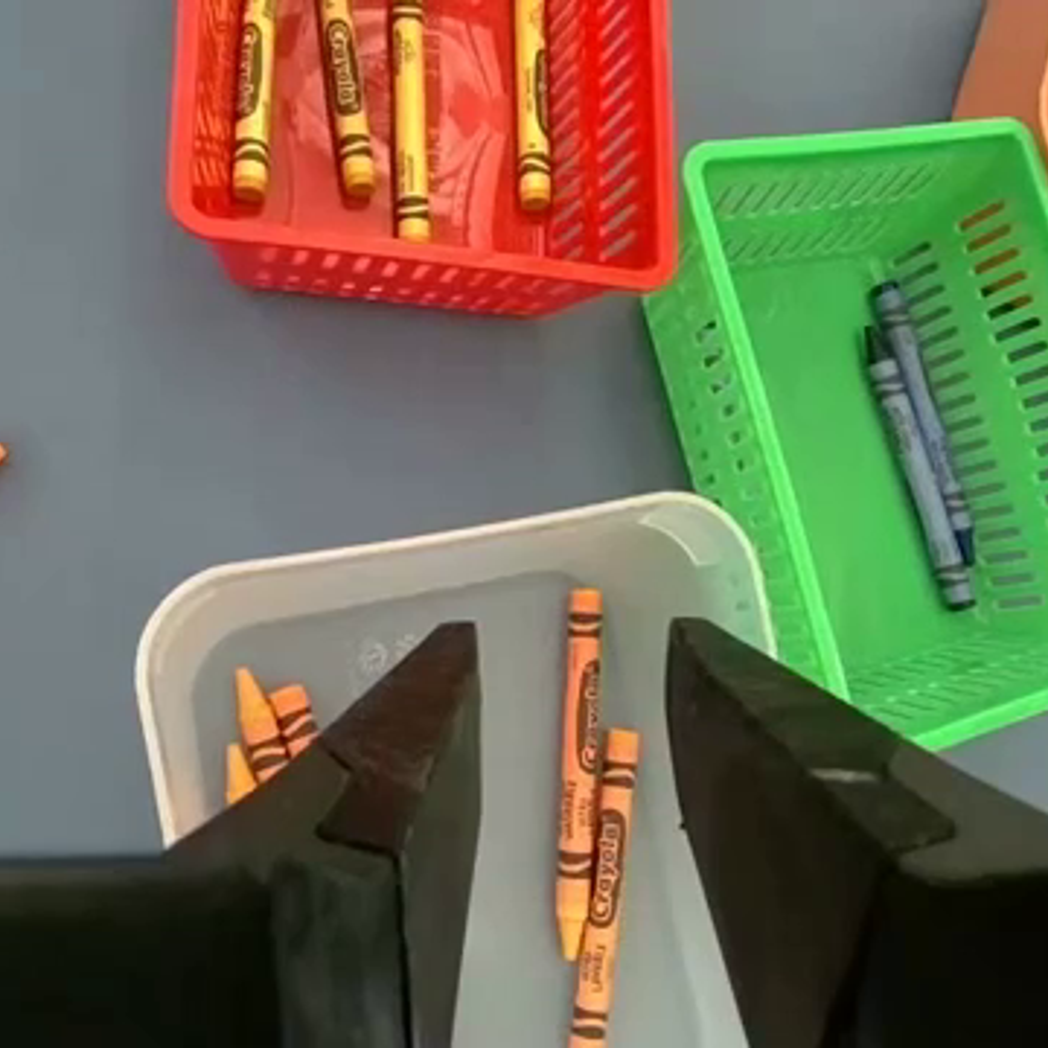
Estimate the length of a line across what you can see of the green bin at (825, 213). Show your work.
True size ≈ 15.0 cm
Opposite edges: (806, 138), (1001, 723)
Size in the image = √((1001 − 806)² + (723 − 138)²) = 617 px
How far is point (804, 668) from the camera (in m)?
0.219
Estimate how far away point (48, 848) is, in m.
0.213
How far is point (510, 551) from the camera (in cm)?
21.3
